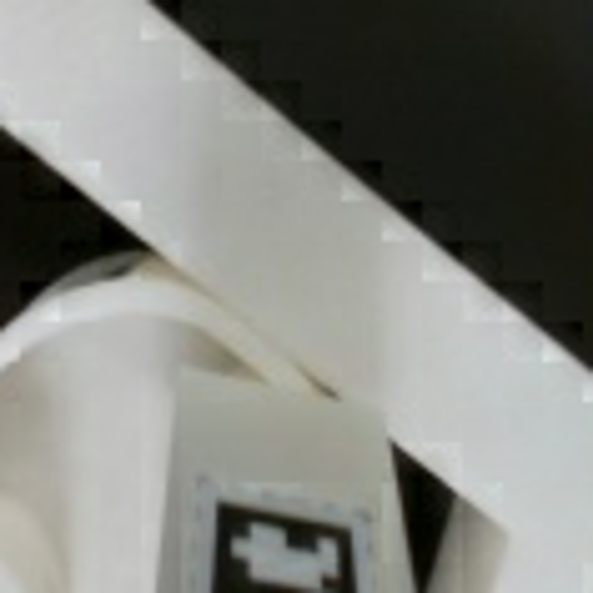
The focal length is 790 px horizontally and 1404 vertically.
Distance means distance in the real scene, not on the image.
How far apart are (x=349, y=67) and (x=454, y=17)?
2.2 centimetres

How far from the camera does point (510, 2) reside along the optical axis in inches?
6.50

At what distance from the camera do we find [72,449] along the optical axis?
159 millimetres

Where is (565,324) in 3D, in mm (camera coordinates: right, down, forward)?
(57, 3, 171)

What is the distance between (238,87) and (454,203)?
0.180 ft

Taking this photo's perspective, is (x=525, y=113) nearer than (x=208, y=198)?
No

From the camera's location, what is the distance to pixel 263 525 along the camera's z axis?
115 millimetres

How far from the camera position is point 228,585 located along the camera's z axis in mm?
105

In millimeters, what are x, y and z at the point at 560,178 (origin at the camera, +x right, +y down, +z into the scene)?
(55, -14, 169)

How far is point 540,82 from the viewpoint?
167mm

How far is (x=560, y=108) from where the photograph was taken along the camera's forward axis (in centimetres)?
16.7

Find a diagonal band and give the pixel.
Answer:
[153,92]

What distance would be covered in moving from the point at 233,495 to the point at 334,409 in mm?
26

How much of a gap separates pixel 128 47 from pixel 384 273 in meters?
0.05

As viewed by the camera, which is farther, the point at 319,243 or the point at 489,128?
the point at 489,128

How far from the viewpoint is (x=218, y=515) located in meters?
0.11

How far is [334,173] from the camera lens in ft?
0.45
